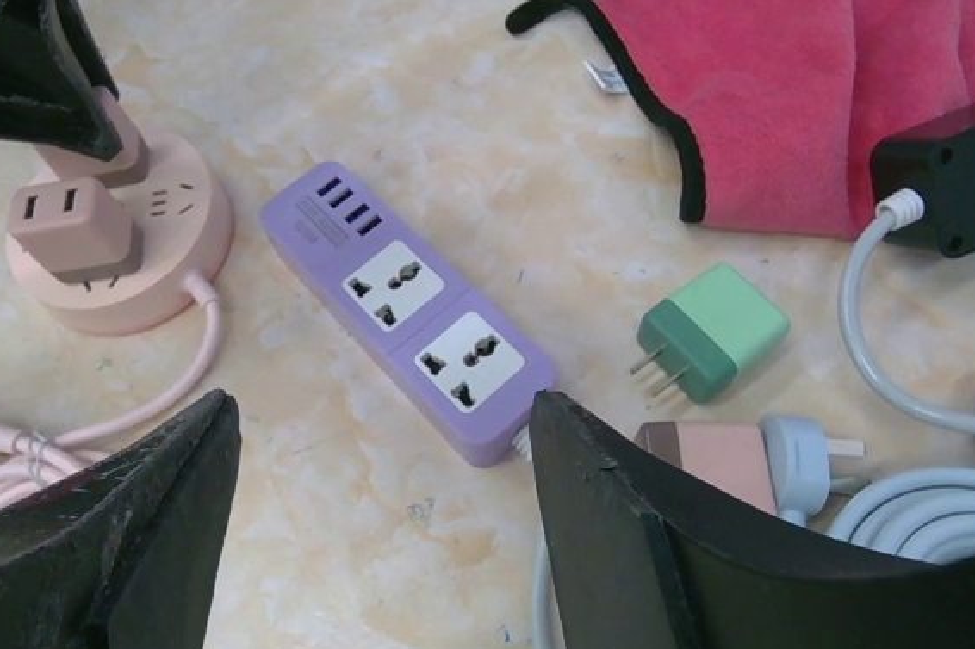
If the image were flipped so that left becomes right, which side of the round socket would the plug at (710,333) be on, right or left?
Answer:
Left.
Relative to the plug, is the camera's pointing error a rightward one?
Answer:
No.
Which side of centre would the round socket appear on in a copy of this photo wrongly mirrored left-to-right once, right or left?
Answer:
Right.
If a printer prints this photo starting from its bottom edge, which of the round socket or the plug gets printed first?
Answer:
The plug.
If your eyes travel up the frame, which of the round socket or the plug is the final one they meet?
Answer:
The round socket.
